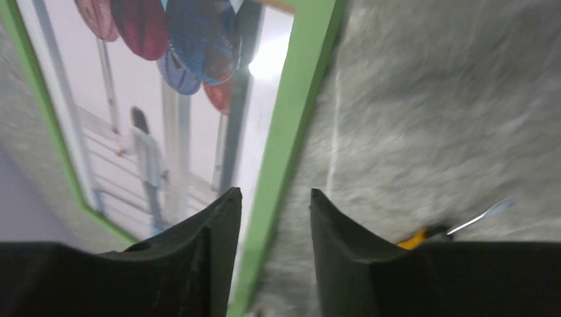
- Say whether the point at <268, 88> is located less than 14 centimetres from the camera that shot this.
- no
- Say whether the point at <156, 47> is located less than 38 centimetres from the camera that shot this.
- yes
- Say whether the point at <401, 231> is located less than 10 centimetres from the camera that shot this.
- no
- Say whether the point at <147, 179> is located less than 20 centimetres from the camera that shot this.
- no
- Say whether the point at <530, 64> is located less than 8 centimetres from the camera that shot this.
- no
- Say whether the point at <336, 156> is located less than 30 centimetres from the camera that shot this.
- yes
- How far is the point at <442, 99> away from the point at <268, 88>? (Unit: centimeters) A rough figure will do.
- roughly 11 centimetres
